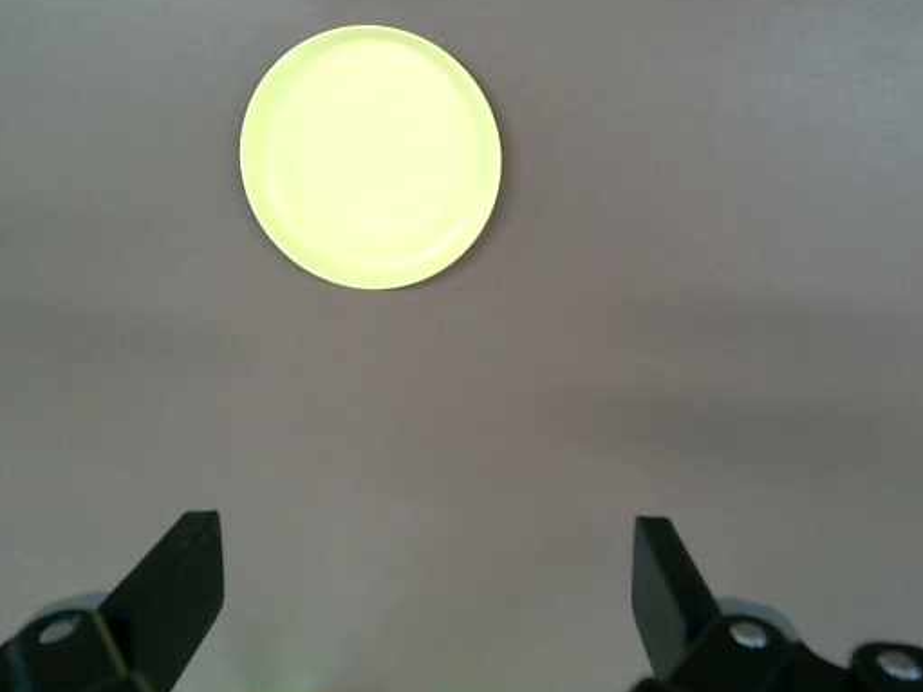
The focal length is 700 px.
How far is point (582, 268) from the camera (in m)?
0.529
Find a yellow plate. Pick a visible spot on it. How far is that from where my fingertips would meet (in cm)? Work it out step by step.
Where the fingertips would meet: at (435, 533), depth ≈ 16.4 cm
Yellow plate: at (371, 145), depth ≈ 50.8 cm
Ahead = object depth - fingertip depth = 50.8 - 16.4 = 34.4 cm
Right of the fingertips ≈ -6.9 cm
Down from the fingertips ≈ -15.7 cm
Straight-line distance = √(ahead² + right² + down²) = √(34.4² + (-6.9)² + (-15.7)²) = 38.4 cm
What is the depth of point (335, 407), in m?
0.558
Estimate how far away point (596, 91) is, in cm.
50.1
